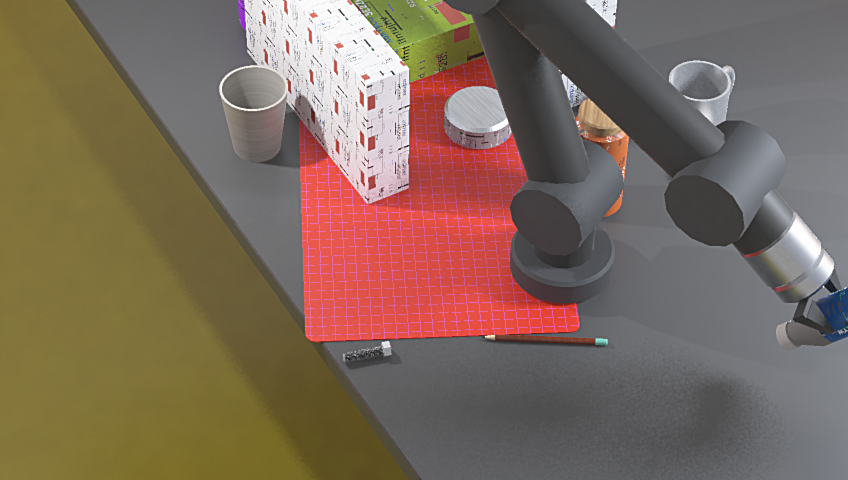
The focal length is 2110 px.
Tell me the distance from the camera to the spot at (261, 73). Report lengths in feet.
Answer:
8.3 ft
Report the depth value at the bolt @ (369, 352). Report lengths in feet.
Answer:
7.6 ft
Need depth of the can @ (476, 118) from the camera. Report lengths in feet.
Answer:
8.4 ft
Please tell me the depth of the box @ (339, 86) as seen from the camera. Report lengths in feet.
Answer:
8.0 ft
distance the pen @ (547, 339) and the can @ (476, 118)
Report lengths in feet.
Answer:
1.1 ft
